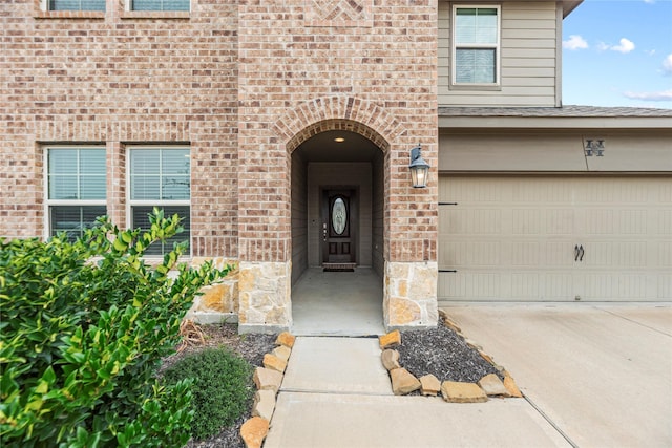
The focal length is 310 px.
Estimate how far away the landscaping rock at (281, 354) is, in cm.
309.2
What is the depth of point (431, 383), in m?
2.590
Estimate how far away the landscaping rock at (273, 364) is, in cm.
286.5
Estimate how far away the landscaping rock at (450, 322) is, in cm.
384.5
